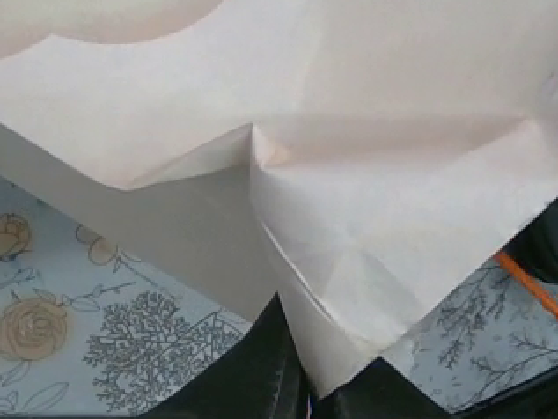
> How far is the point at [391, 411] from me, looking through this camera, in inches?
3 in
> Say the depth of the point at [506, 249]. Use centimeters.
39 cm
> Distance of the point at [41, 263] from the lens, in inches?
11 in
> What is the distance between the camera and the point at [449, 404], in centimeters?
38 cm
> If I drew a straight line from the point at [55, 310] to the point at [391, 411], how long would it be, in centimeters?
24 cm
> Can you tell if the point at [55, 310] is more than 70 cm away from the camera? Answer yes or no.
no
